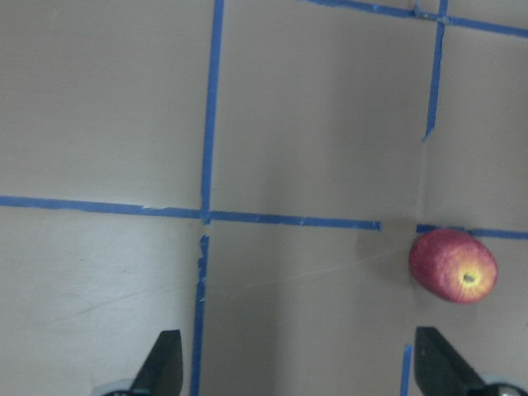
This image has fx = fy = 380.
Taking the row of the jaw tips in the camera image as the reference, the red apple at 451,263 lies above it.
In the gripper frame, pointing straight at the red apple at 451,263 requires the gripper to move down.
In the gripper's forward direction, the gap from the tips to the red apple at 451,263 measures 21.6 cm.
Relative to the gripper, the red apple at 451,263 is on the right.
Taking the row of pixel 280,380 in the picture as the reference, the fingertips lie above it.
